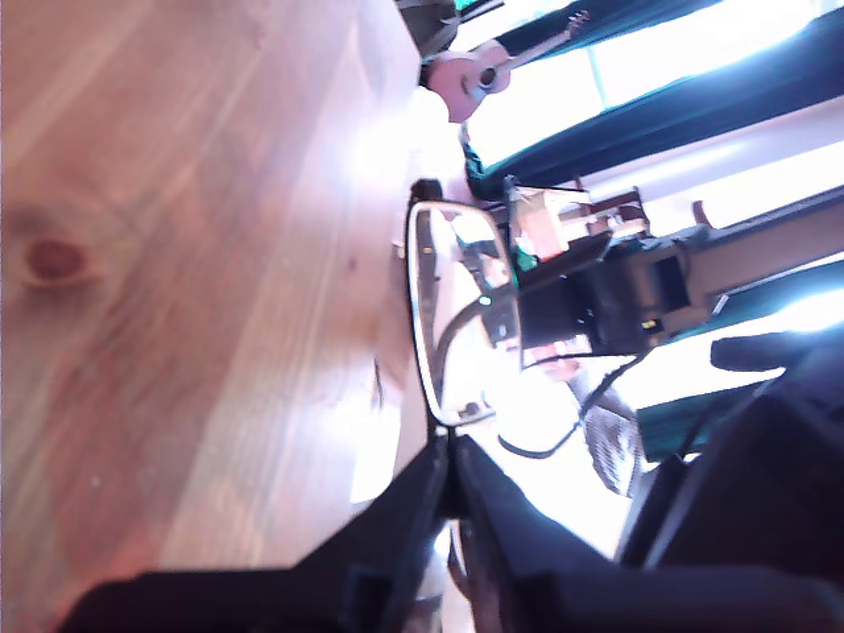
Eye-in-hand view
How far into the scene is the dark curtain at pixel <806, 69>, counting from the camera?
The range from the camera to the dark curtain at pixel <806, 69> is 3099 millimetres.
